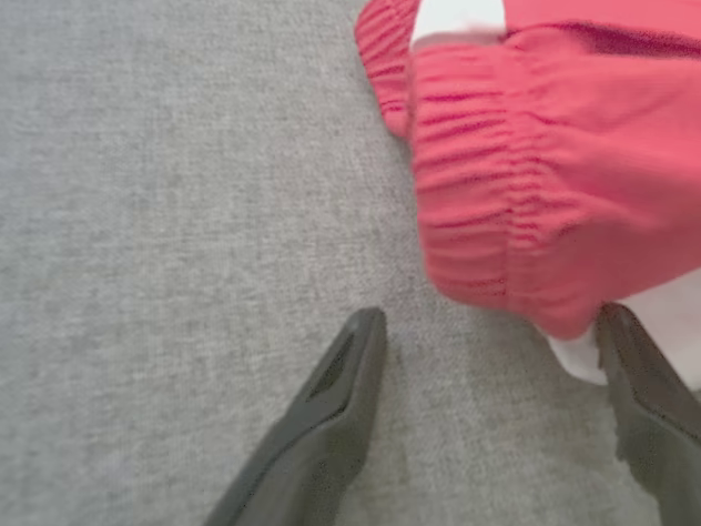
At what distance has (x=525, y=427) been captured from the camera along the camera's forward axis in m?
0.099

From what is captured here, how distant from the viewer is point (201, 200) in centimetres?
12.4

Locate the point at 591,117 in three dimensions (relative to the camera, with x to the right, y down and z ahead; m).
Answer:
(0.039, -0.024, 0.083)

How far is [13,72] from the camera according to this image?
143mm

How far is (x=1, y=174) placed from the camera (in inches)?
4.92

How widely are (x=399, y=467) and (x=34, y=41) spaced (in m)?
0.133

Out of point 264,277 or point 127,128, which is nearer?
point 264,277

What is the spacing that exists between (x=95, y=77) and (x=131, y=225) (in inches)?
1.82

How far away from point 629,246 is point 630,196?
10 millimetres

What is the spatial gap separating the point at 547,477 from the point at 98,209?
0.334 ft

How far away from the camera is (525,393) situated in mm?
103

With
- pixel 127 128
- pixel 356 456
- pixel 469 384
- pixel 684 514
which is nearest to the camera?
pixel 684 514

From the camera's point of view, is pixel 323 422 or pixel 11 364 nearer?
pixel 323 422

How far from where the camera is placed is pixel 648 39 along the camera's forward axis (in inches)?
3.65

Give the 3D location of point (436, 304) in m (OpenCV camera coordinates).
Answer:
(0.018, 0.009, 0.112)

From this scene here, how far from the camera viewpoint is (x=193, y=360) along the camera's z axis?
4.11 inches

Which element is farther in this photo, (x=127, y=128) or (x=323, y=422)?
(x=127, y=128)

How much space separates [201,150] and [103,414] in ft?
0.197

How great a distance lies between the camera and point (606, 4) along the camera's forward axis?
97 millimetres

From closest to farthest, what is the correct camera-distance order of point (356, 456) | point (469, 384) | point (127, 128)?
point (356, 456)
point (469, 384)
point (127, 128)

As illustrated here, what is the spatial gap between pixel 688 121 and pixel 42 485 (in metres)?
0.116

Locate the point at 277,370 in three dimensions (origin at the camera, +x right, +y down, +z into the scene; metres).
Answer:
(-0.013, 0.019, 0.104)

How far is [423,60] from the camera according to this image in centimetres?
9.7
